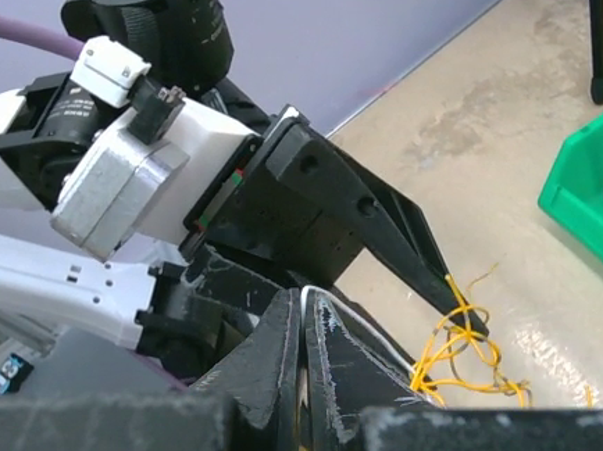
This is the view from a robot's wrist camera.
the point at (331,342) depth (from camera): 101 mm
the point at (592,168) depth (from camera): 463 mm
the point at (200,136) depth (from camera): 201 mm
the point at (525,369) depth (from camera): 432 mm
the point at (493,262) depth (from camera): 505 mm
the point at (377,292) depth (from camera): 554 mm
